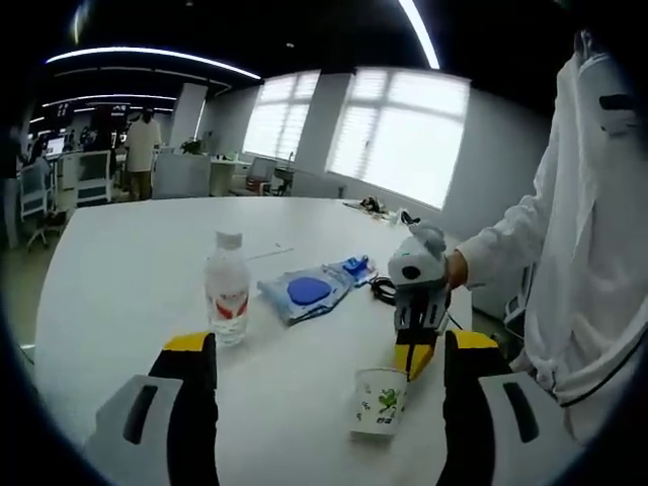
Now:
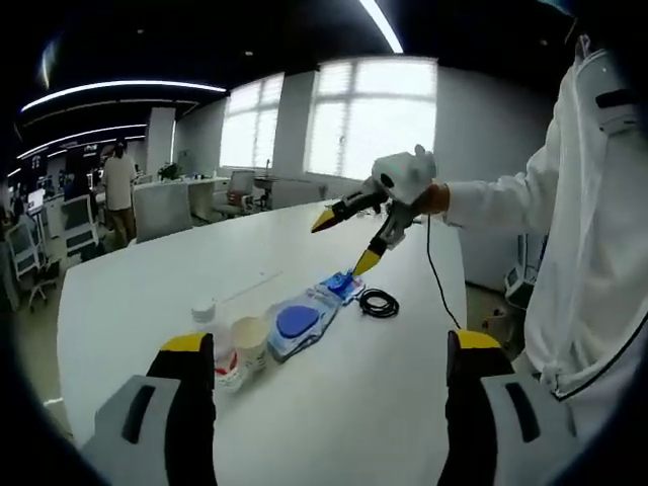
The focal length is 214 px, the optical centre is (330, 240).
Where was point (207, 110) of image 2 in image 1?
[238, 95]
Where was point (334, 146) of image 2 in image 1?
[359, 150]
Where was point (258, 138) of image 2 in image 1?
[285, 130]
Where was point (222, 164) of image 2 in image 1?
[245, 150]
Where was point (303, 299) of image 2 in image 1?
[317, 272]
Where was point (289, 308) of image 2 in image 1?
[301, 278]
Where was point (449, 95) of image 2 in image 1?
[477, 117]
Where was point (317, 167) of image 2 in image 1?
[339, 168]
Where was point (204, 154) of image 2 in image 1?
[228, 137]
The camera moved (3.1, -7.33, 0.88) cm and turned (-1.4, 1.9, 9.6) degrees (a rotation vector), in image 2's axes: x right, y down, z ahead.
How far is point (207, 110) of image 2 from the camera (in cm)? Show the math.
In image 1: (238, 95)
Lens distortion: too large to triangulate
Depth by eye: about 397.2 cm
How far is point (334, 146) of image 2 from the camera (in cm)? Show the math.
In image 1: (359, 150)
Lens distortion: too large to triangulate
Depth by eye: about 270.2 cm
